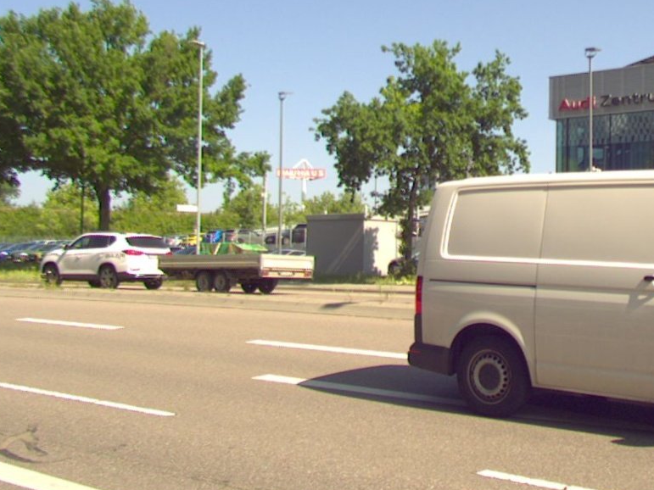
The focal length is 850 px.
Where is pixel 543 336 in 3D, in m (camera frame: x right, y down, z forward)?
(1.63, 0.68, 6.23)

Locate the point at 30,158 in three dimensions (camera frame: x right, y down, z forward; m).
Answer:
(-12.63, -3.72, 39.86)

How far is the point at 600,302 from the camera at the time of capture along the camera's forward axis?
591 cm

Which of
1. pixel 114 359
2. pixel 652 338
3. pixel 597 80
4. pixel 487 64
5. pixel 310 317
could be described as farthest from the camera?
pixel 597 80

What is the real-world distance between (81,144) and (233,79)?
10.7 metres

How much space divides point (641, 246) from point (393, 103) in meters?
23.9

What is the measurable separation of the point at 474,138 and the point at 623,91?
19.3 metres

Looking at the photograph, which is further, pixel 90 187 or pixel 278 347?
pixel 90 187

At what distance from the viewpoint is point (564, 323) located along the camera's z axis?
20.1 ft

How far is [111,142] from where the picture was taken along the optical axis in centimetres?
4172

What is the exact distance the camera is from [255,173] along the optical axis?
46.1 meters

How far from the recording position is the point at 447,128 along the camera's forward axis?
28.5 metres

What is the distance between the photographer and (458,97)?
96.8 ft

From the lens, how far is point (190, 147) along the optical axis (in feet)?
158

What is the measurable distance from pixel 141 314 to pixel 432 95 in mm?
18716

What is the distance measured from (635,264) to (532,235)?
892 mm

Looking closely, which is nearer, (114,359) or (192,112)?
(114,359)

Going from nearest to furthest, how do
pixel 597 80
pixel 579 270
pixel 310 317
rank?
pixel 579 270, pixel 310 317, pixel 597 80

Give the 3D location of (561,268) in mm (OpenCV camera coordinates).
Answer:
(1763, 172, 6163)

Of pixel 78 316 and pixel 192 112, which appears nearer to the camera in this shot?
pixel 78 316

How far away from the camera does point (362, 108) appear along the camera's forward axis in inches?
1185

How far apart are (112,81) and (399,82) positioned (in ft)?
52.8

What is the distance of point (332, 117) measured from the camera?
3049 cm
